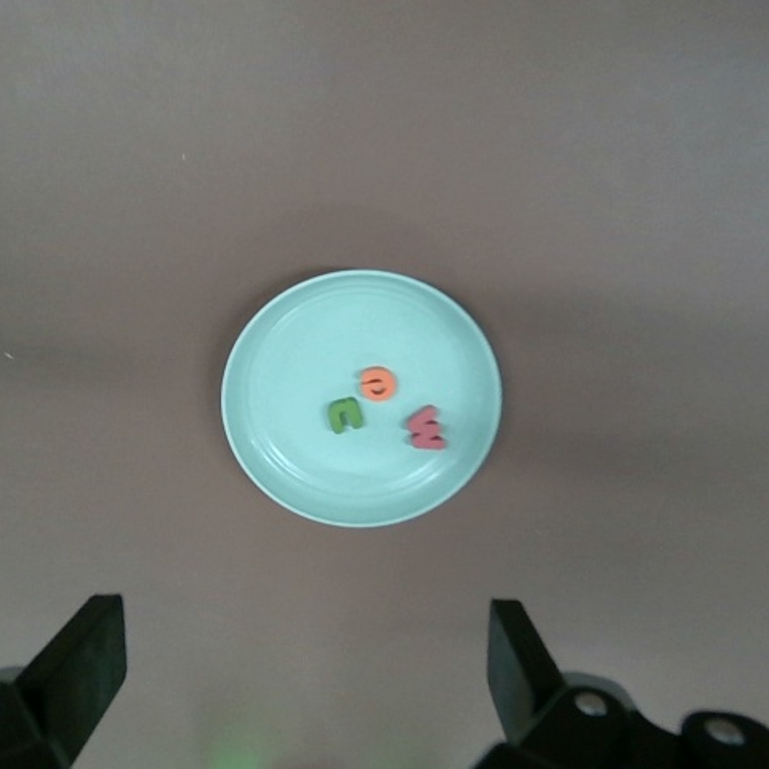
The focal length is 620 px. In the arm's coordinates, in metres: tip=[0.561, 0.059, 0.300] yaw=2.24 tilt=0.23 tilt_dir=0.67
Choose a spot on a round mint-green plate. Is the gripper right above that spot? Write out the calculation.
Round mint-green plate: at (301, 356)
Where the gripper would land: (333, 332)
Gap right in the image ~ -0.024 m
Gap up in the image ~ -0.017 m
Image right, in the arm's axes = (cos(yaw), sin(yaw)) = (cos(2.24), sin(2.24)) = (-0.620, 0.784)
Image up, in the arm's axes = (-sin(yaw), cos(yaw)) = (-0.784, -0.620)
Move = gap right * image right + gap up * image up = -0.024 * (-0.620, 0.784) + (-0.017) * (-0.784, -0.620) = (0.028, -0.008) m
Target = tip + move = (0.561, 0.059) + (0.028, -0.008) = (0.589, 0.051) m
Distance to move = sqrt(0.028**2 + (-0.008)**2) = 0.029 m
Lined up (within 0.02 m)? 0.029 >= 0.02, so no
